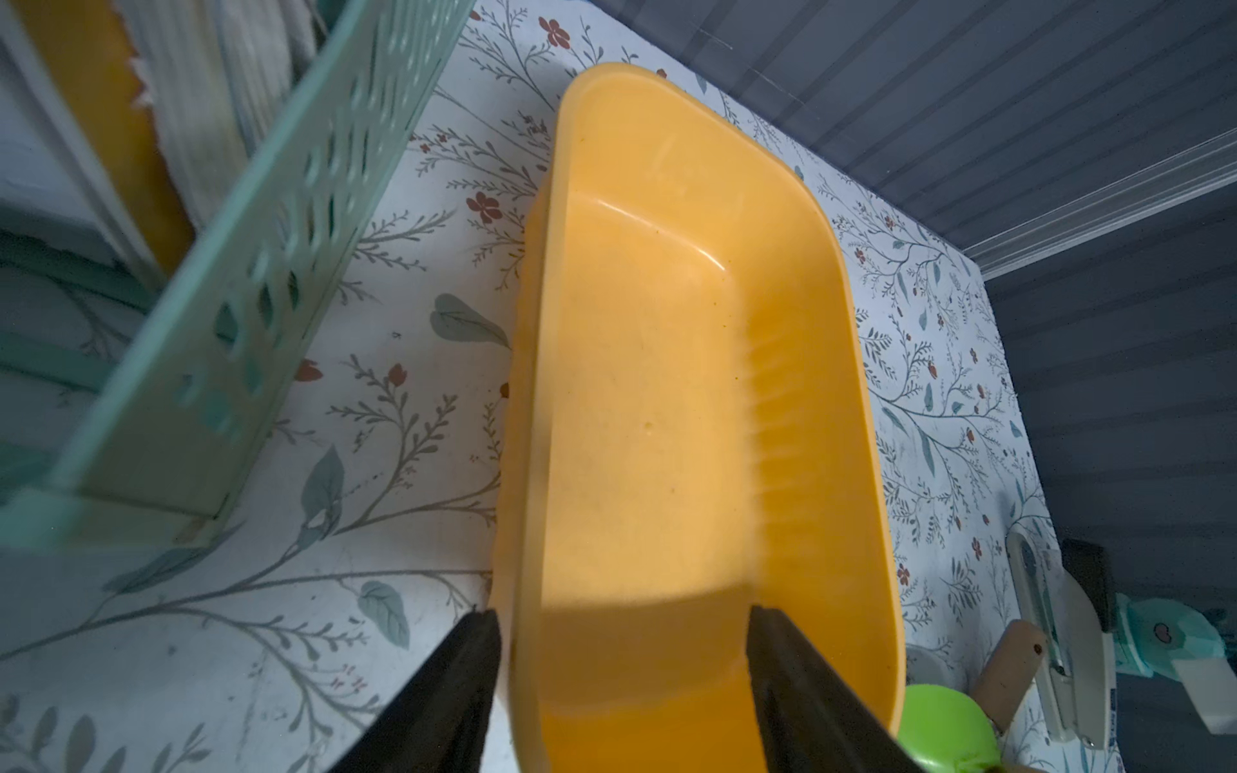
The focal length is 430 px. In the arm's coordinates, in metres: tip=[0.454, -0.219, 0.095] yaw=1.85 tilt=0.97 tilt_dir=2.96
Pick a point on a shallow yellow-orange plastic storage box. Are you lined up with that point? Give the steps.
Shallow yellow-orange plastic storage box: pixel (689, 497)
Spot straight below the gripper: (499, 605)
Gap right in the image ≈ 0.088 m
Gap up in the image ≈ 0.040 m
Image right, in the arm's axes = (cos(yaw), sin(yaw)) = (cos(1.85), sin(1.85)) = (-0.276, 0.961)
Image up, in the arm's axes = (-sin(yaw), cos(yaw)) = (-0.961, -0.276)
Move = gap right × image right + gap up × image up = 0.088 × (-0.276, 0.961) + 0.040 × (-0.961, -0.276) = (-0.063, 0.074) m
Goal = tip + move = (0.454, -0.219) + (-0.063, 0.074) = (0.391, -0.145) m
Length of the move = √((-0.063)² + 0.074²) = 0.097 m
Lined up (within 0.02 m)? 0.097 ≥ 0.02, so no
